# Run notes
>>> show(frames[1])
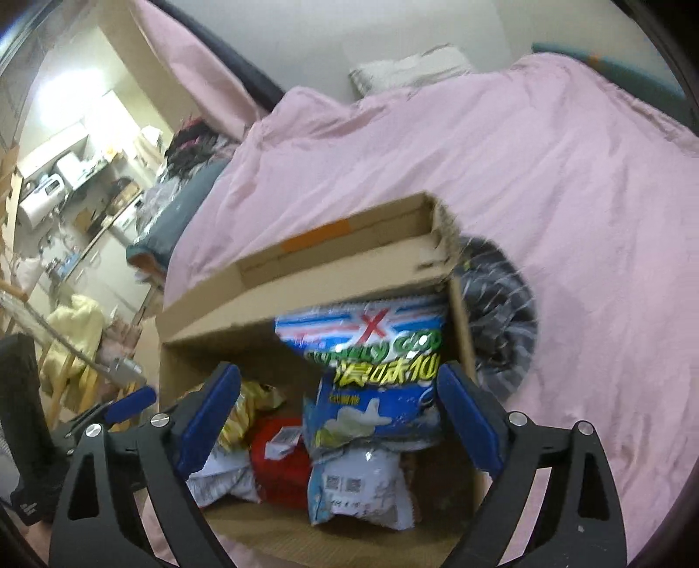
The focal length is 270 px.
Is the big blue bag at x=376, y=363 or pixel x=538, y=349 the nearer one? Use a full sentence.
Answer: Between the big blue bag at x=376, y=363 and pixel x=538, y=349, the lens is nearest to the big blue bag at x=376, y=363.
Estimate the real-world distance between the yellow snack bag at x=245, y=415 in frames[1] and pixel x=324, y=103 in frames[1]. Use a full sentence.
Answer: A straight line from the yellow snack bag at x=245, y=415 in frames[1] to pixel x=324, y=103 in frames[1] would be 36.1 in long.
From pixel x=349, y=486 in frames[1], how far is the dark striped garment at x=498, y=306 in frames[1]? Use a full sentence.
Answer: Pixel x=349, y=486 in frames[1] and the dark striped garment at x=498, y=306 in frames[1] sit about 7.3 in from each other.
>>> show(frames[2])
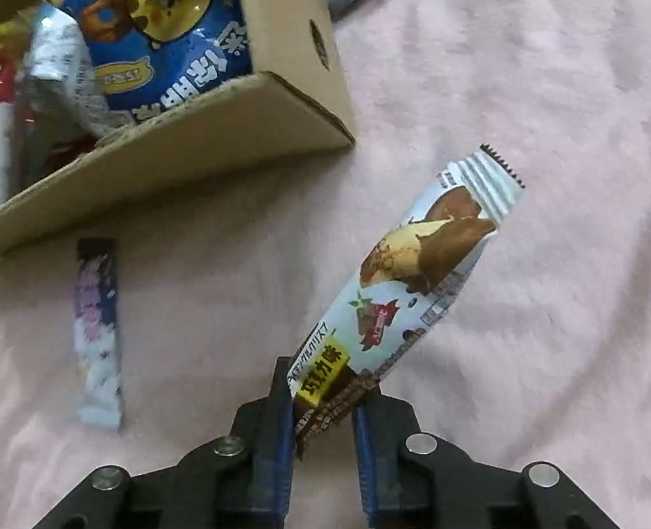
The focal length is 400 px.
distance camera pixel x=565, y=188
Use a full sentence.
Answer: The camera is separated from pixel x=565, y=188 by 4.7 in.
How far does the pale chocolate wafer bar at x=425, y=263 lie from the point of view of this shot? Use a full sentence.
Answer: The scene depth at the pale chocolate wafer bar at x=425, y=263 is 2.8 in.
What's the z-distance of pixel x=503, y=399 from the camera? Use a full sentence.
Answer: Pixel x=503, y=399 appears at a camera distance of 4.4 in.
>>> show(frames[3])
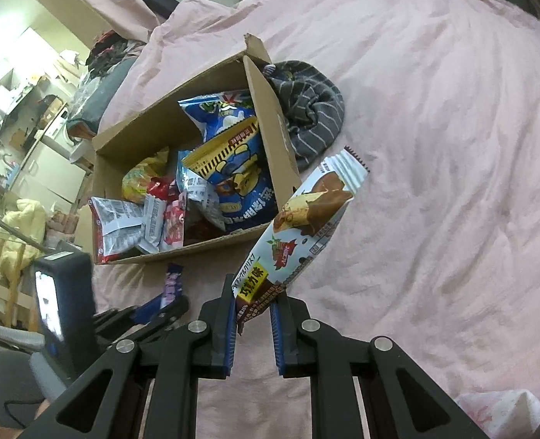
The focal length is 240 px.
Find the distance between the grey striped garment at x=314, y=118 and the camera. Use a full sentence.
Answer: Along the camera's viewing axis, the grey striped garment at x=314, y=118 is 11.0 in out.
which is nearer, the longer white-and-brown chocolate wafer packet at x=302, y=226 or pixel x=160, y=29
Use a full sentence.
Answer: In the depth comparison of the longer white-and-brown chocolate wafer packet at x=302, y=226 and pixel x=160, y=29, the closer one is the longer white-and-brown chocolate wafer packet at x=302, y=226.
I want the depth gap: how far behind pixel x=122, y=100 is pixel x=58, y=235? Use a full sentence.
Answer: Along the optical axis, pixel x=58, y=235 is offset behind pixel x=122, y=100 by 40.6 in.
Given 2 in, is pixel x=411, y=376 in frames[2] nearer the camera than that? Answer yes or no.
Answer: no
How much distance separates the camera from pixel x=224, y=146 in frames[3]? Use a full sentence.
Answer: By my estimate, pixel x=224, y=146 in frames[3] is 7.7 in from the camera.
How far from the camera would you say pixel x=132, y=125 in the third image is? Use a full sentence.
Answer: Pixel x=132, y=125 in the third image appears at a camera distance of 10.5 in.
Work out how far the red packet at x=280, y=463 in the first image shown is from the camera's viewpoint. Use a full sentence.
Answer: From the lens, the red packet at x=280, y=463 in the first image shown is about 7.6 in away.
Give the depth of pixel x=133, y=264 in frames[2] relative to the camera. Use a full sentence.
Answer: The camera is separated from pixel x=133, y=264 in frames[2] by 6.7 in.
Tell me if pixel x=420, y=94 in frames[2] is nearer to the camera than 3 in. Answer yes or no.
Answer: no
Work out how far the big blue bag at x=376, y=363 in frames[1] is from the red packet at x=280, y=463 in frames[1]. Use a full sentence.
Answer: The distance from the big blue bag at x=376, y=363 in frames[1] to the red packet at x=280, y=463 in frames[1] is 5.5 in.
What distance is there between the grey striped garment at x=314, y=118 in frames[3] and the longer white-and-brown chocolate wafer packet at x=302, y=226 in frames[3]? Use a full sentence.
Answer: Measured point to point, the grey striped garment at x=314, y=118 in frames[3] and the longer white-and-brown chocolate wafer packet at x=302, y=226 in frames[3] are 9.6 in apart.
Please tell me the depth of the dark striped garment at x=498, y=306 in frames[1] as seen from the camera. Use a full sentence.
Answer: The estimated depth of the dark striped garment at x=498, y=306 in frames[1] from the camera is 8.2 in.
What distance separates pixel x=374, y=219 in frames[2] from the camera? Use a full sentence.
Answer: Pixel x=374, y=219 in frames[2] is at a depth of 5.5 in.
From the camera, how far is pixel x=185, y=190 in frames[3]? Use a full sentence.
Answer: From the lens, pixel x=185, y=190 in frames[3] is about 9.1 in away.
